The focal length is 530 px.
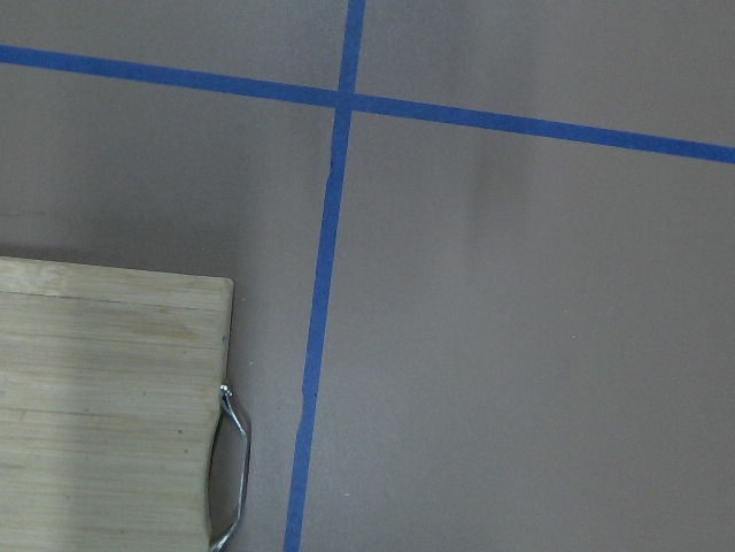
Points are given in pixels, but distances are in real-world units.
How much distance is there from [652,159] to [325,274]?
22.6cm

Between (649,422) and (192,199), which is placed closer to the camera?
(192,199)

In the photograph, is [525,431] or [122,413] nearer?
[122,413]

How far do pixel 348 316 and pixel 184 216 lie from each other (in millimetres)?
118

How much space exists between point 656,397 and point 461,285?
0.502 feet

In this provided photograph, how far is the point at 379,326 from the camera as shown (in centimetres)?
33.7

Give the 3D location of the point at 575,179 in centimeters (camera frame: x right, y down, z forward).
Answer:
(13.4, -6.1, 34.3)

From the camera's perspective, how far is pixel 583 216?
0.344m

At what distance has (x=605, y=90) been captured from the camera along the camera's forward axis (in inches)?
13.46

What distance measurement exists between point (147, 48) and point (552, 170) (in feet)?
0.858

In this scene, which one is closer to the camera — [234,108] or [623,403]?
[234,108]

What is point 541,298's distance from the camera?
345mm

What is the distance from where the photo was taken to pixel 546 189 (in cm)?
34.2

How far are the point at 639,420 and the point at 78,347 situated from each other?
1.168 ft

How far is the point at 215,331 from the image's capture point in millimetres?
312

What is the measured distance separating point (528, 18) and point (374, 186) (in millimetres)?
145

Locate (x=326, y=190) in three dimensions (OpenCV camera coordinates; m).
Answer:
(-0.026, -0.052, 0.331)

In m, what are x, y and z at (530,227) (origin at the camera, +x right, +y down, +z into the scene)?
(0.104, -0.030, 0.342)

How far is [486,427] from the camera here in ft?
1.134

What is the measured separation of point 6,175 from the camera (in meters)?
0.315

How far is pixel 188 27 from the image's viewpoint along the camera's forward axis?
0.320 meters
